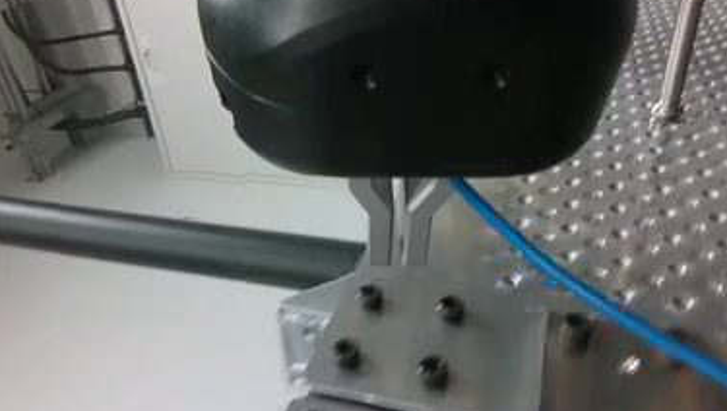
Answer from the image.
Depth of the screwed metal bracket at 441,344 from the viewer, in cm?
Approximately 20.4 cm.
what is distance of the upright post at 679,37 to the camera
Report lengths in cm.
I'd say 32.4 cm.
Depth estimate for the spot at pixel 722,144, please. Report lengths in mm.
314 mm from the camera.
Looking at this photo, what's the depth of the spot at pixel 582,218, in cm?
Looks like 26.5 cm.
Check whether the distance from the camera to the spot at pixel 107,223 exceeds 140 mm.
Yes
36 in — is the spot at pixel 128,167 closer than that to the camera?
No
